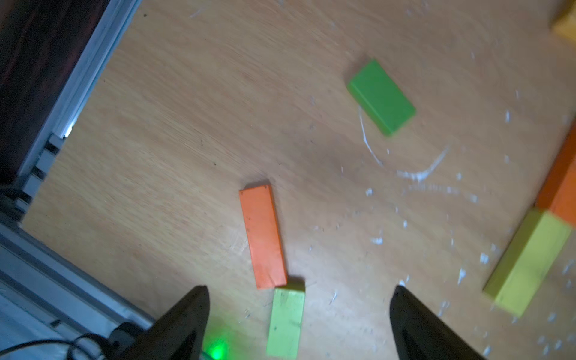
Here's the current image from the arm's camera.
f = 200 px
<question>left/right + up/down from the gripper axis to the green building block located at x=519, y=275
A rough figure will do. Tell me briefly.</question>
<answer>The gripper should go 21 centimeters right and 7 centimeters down.</answer>
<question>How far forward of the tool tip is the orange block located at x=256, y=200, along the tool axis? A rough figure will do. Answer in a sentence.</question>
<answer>Counting only the direction the gripper points, the orange block located at x=256, y=200 is ahead of the jaw tips by 10 centimeters.</answer>
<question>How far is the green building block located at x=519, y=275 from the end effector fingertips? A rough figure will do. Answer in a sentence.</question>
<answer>Measured from the fingertips, the green building block located at x=519, y=275 is 23 centimeters away.</answer>
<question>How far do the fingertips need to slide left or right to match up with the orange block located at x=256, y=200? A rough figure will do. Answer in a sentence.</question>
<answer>The horizontal offset in the image from the tool tip to the orange block located at x=256, y=200 is 3 centimeters left.</answer>
